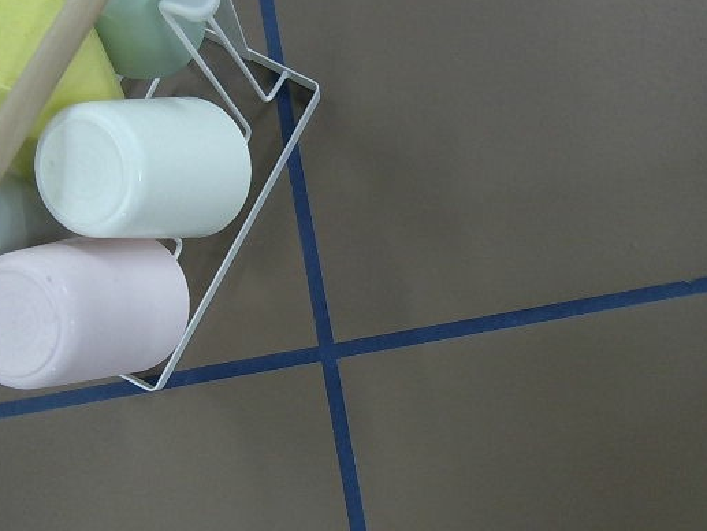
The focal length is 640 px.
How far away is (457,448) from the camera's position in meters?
0.400

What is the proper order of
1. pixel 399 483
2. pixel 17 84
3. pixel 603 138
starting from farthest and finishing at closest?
pixel 603 138 → pixel 399 483 → pixel 17 84

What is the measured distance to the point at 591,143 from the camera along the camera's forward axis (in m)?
0.426

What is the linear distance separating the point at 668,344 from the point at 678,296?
3.2 centimetres

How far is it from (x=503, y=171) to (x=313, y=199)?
0.416 ft

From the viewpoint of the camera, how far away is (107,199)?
0.266 metres

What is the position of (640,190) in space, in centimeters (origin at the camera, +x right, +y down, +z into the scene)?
(18.7, -4.8, 42.1)

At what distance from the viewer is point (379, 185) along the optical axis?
0.424 meters

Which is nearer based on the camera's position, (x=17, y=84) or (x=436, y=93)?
(x=17, y=84)

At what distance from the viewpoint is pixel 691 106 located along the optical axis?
429mm

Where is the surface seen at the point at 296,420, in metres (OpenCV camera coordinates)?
(-0.037, 0.099, 0.403)

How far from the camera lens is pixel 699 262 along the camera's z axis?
415 mm

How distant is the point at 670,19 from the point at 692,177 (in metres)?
0.109

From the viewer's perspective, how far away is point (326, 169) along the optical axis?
42.6 cm

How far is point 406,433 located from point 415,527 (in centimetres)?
5.7

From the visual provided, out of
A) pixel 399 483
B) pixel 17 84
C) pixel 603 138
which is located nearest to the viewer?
pixel 17 84

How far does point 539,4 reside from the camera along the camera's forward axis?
440 millimetres

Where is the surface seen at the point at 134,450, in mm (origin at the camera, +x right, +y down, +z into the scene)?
(-140, 119, 402)

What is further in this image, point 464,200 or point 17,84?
point 464,200

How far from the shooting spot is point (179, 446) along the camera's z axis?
40.2cm

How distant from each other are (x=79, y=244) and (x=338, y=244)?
0.590ft

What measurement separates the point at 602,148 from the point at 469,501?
0.797ft

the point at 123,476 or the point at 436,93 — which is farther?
the point at 436,93
